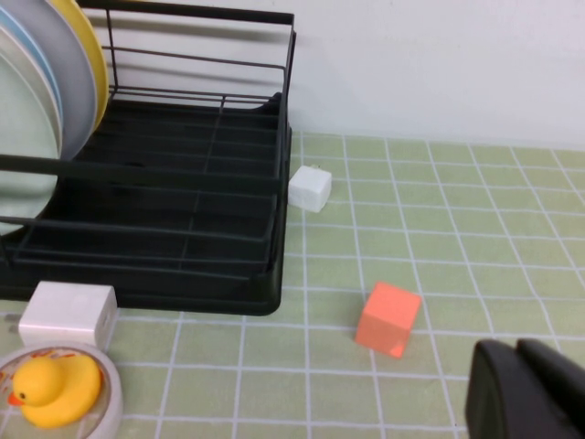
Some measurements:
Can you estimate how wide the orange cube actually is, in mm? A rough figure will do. About 39 millimeters
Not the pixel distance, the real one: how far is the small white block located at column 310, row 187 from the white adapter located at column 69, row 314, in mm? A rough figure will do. About 253 millimeters
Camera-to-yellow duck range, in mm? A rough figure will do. About 354 millimeters
